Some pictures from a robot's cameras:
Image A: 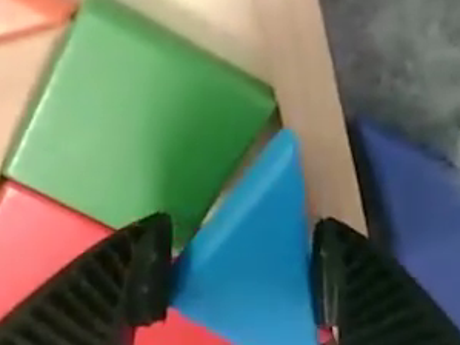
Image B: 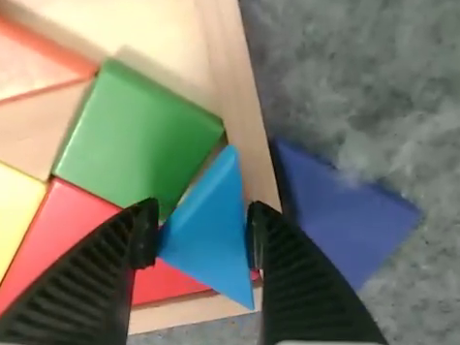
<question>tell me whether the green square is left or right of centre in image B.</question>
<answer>Left.</answer>
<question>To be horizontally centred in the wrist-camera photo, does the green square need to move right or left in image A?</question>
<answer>Right.</answer>
